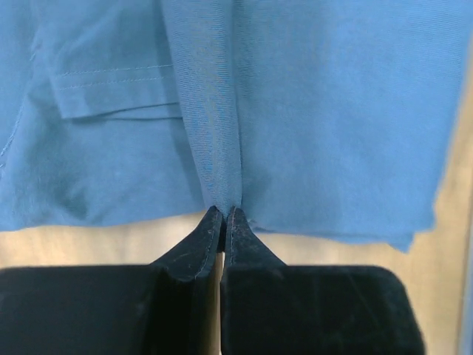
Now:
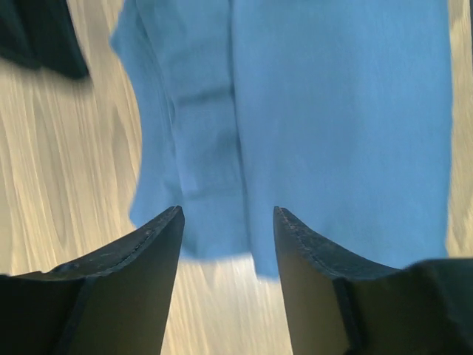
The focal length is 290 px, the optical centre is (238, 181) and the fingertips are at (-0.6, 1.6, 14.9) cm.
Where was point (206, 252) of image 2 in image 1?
[109, 217]
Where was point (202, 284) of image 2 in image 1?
[109, 258]
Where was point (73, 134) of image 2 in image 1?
out of view
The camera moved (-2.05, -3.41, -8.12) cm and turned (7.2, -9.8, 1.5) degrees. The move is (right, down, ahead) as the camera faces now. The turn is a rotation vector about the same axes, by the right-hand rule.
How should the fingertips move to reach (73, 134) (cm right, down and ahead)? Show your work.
In image 1: out of view, so can't triangulate
Depth by eye ≈ 27.8 cm
Right of the camera ≈ -16.0 cm
Down from the camera ≈ -4.5 cm
From the fingertips = (right, down, depth) − fingertips = (-16.0, -4.5, 27.8) − (-0.6, 1.6, 14.9) = (-15.4, -6.1, 12.9) cm
Between the fingers? no
